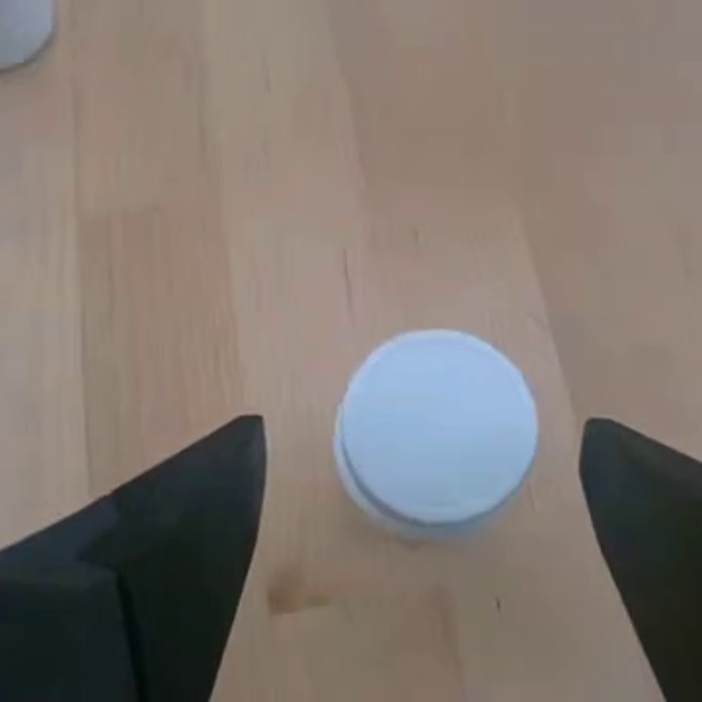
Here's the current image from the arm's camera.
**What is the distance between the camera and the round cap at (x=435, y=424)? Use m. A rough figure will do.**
0.11 meters

